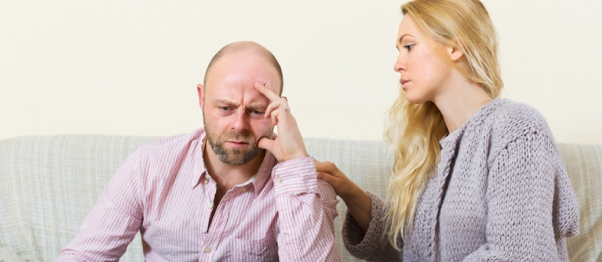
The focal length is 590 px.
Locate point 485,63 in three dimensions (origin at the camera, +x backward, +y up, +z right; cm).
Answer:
(-158, 18, 49)

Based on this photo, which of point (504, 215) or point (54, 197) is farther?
point (54, 197)

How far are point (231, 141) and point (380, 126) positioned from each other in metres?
1.07

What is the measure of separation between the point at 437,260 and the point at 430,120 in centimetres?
43

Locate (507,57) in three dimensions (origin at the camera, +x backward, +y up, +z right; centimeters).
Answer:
(-237, 30, 83)

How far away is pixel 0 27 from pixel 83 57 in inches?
15.3

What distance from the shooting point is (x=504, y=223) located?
52.4 inches

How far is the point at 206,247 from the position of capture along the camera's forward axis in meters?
1.60

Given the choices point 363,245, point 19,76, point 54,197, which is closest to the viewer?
point 363,245

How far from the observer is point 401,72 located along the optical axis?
65.3 inches

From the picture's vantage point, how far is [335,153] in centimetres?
220

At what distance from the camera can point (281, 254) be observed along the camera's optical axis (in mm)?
1491

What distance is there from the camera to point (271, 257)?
166 centimetres

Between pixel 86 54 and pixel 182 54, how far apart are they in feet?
1.38

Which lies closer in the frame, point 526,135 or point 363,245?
point 526,135

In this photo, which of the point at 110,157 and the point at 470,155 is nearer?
the point at 470,155

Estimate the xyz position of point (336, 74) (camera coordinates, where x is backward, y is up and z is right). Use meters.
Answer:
(-2.46, 0.23, 0.15)

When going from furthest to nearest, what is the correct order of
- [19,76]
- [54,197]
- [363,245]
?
[19,76] > [54,197] > [363,245]

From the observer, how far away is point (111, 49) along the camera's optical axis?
2543 millimetres

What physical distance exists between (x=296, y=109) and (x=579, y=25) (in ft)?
3.85

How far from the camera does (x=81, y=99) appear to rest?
2582 millimetres

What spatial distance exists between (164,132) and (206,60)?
37 cm

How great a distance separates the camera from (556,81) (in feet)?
7.79
